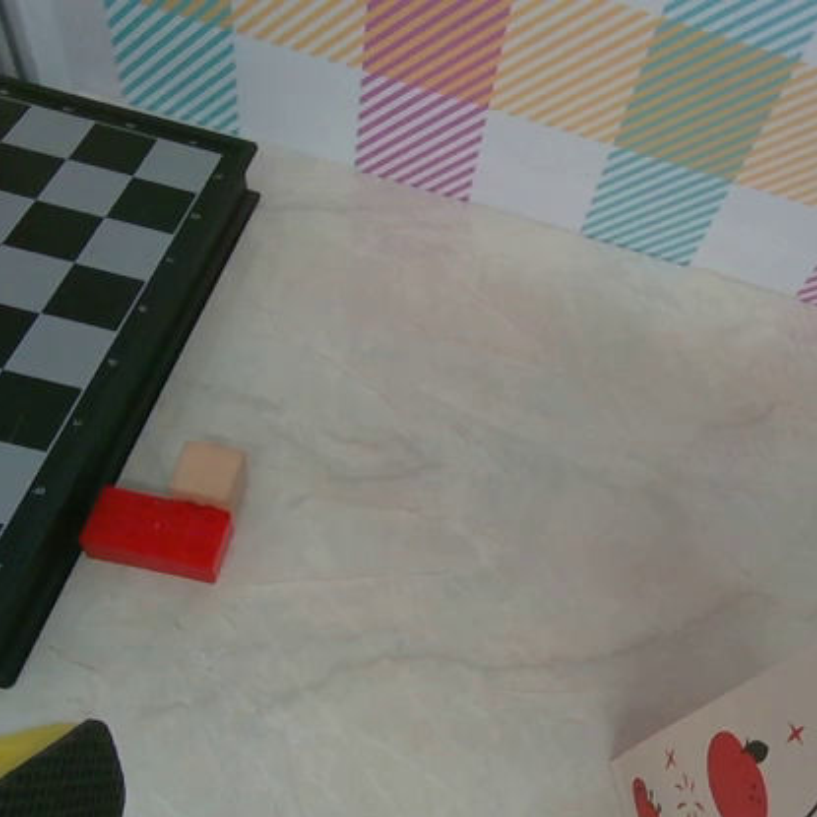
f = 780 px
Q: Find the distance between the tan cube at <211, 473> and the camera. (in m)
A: 0.383 metres.
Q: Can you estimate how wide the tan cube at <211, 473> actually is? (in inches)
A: 1.3 inches.
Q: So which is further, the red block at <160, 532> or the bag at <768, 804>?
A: The red block.
